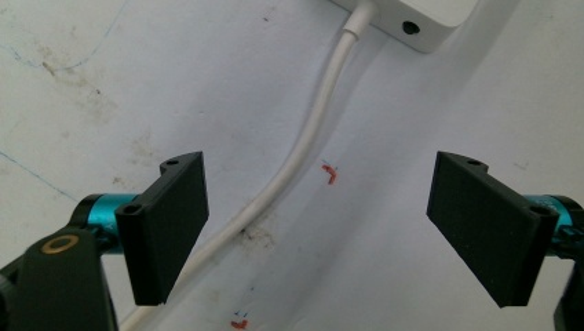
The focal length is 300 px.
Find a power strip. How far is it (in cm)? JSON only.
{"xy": [420, 21], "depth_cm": 13.9}
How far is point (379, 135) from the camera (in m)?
0.161
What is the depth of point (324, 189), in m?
0.161
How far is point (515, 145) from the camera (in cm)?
15.8
